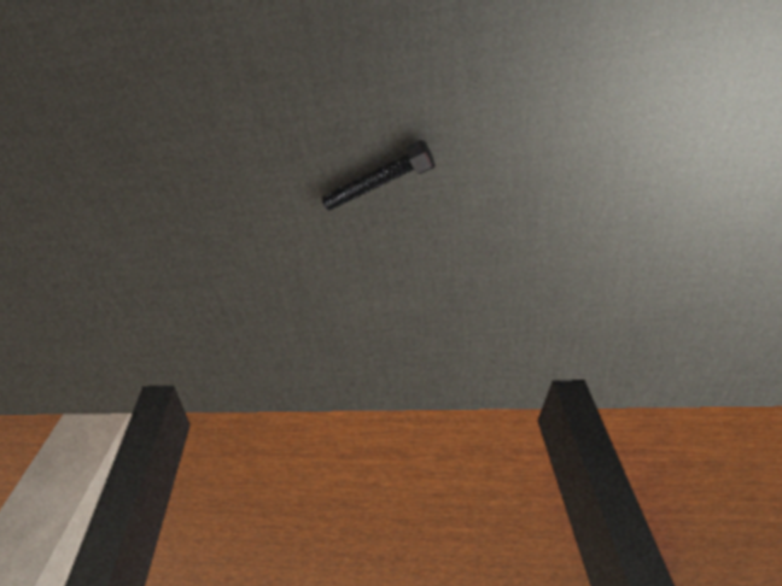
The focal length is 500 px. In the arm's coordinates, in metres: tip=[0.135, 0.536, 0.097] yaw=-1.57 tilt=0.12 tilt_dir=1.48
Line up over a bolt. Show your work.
Bolt: at (383, 175)
Spot straight below the gripper: (390, 178)
Gap right in the picture: about -0.003 m
Gap up in the picture: about 0.000 m
Picture right, in the arm's axes = (cos(yaw), sin(yaw)) = (cos(-1.57), sin(-1.57)) = (0.001, -1.000)
Picture up, in the arm's axes = (-sin(yaw), cos(yaw)) = (1.000, 0.001)
Move = gap right * picture right + gap up * picture up = -0.003 * (0.001, -1.000) + 0.000 * (1.000, 0.001) = (0.000, 0.003) m
Goal = tip + move = (0.135, 0.536) + (0.000, 0.003) = (0.135, 0.539) m
Length of the move = sqrt(0.000^2 + 0.003^2) = 0.003 m
Lined up to begin with (within 0.02 m)? 0.003 < 0.02, so yes
